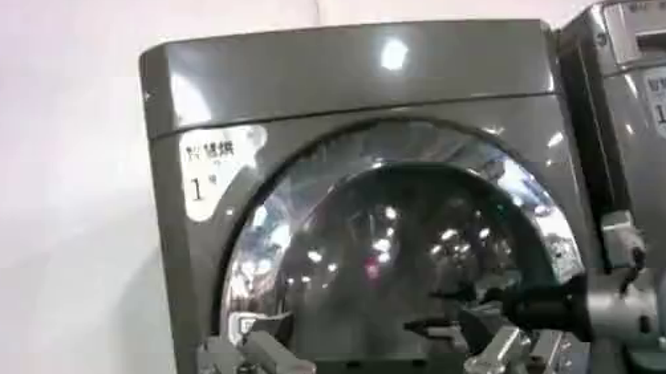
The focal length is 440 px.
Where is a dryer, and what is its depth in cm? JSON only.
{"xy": [366, 170], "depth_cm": 61.3}
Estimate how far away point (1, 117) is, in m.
1.208
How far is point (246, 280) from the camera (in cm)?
57.9
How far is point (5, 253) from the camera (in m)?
1.165
